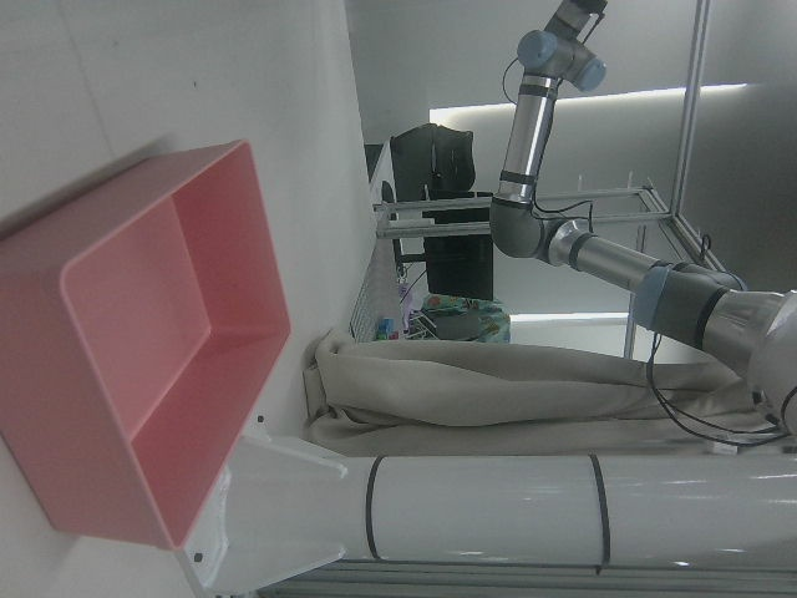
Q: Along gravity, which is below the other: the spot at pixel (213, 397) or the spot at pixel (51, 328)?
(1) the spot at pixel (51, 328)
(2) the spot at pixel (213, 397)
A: (2) the spot at pixel (213, 397)
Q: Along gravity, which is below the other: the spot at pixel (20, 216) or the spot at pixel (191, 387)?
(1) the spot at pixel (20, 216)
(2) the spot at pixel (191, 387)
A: (1) the spot at pixel (20, 216)
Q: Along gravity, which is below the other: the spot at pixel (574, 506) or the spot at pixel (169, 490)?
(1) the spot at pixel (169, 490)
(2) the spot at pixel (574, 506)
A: (1) the spot at pixel (169, 490)
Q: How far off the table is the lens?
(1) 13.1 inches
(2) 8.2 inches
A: (1) 13.1 inches
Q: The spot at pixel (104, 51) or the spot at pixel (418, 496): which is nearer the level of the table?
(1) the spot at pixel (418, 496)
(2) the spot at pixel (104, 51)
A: (2) the spot at pixel (104, 51)
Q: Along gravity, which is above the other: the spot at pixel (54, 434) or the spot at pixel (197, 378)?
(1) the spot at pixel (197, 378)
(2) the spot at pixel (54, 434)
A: (2) the spot at pixel (54, 434)
